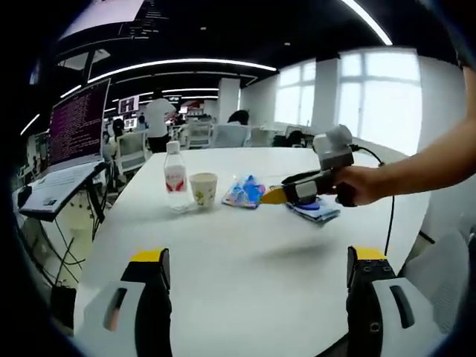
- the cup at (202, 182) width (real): 5.8 centimetres
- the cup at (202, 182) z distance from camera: 35.9 centimetres
